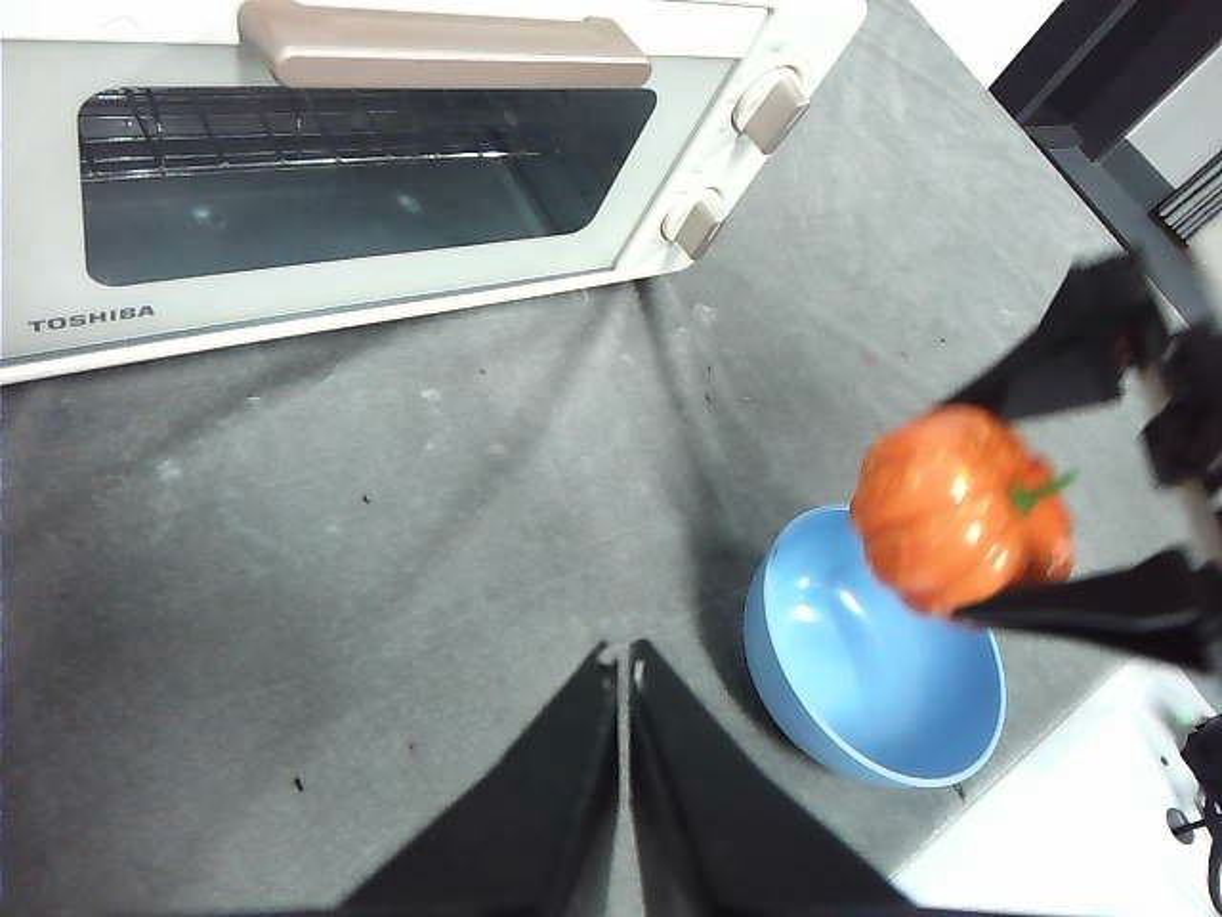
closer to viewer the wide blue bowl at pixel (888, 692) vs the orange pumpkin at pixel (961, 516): the orange pumpkin
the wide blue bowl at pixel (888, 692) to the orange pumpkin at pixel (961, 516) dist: 18.9 centimetres
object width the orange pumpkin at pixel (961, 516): 7.1 centimetres
